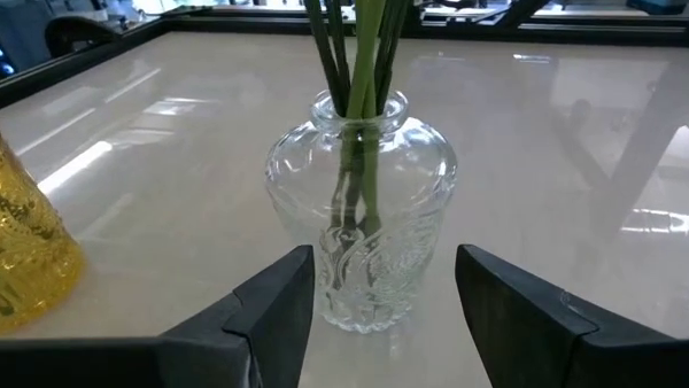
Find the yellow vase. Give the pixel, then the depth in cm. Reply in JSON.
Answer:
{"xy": [14, 253], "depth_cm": 16.6}

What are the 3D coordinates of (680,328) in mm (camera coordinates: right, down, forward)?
(149, 60, 160)

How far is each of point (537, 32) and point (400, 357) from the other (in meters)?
0.48

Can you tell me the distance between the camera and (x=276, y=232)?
223 millimetres

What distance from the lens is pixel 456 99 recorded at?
0.36 m

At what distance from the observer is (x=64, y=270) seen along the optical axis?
187 mm

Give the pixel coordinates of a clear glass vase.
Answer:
[364,212]

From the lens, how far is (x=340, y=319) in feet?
0.53

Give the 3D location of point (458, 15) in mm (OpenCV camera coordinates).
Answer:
(156, -244, 505)

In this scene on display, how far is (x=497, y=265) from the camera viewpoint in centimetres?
8.8

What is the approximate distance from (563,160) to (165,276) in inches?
10.82

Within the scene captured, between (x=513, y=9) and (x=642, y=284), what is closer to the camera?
(x=642, y=284)

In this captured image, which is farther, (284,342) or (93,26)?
(93,26)

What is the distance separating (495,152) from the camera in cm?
28.2

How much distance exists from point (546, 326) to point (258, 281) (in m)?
0.06

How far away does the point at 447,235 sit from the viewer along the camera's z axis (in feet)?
0.70

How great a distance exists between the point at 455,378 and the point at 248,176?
0.19 metres

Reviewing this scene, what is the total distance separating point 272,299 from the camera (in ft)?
0.23

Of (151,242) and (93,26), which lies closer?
(151,242)
